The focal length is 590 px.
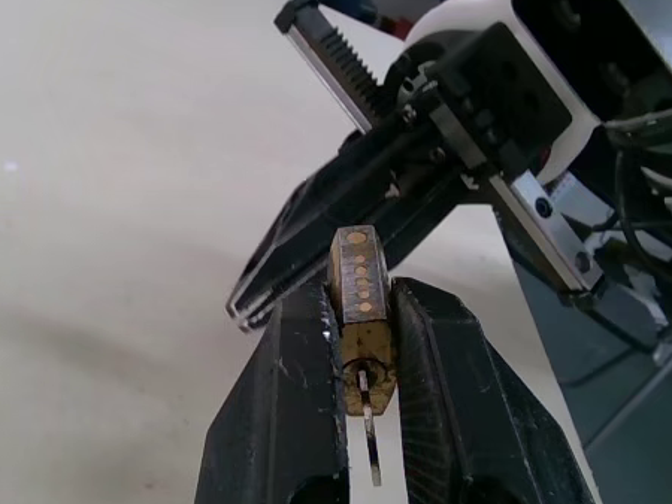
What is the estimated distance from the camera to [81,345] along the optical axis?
188 mm

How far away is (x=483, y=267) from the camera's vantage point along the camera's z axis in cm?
35.1

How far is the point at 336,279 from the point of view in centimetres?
10.3

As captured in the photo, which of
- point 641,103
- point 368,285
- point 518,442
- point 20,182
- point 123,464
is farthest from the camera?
point 20,182

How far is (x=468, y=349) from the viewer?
2.90 inches

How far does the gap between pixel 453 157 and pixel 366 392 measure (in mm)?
80

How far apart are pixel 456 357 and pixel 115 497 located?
12.6 centimetres

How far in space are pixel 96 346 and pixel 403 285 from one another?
0.135 metres

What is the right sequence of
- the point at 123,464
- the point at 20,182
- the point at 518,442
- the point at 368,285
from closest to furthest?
the point at 518,442
the point at 368,285
the point at 123,464
the point at 20,182

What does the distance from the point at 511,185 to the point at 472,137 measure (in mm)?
16

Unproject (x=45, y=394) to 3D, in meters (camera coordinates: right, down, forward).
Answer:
(-0.086, 0.043, 0.170)

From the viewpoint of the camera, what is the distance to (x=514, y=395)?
70mm

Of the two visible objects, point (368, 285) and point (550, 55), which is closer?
point (368, 285)

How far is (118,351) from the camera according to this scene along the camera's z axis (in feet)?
0.630

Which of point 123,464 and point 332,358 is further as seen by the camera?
point 123,464

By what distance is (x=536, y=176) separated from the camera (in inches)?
6.45

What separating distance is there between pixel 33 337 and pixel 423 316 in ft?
0.490

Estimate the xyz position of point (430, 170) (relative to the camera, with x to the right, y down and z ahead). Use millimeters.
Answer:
(25, -21, 155)

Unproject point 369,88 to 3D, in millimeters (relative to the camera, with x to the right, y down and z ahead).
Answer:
(9, -46, 165)

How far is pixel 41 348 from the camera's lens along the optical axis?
0.592 ft

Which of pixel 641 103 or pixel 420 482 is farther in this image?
pixel 641 103

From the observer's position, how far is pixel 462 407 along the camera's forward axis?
6.6cm
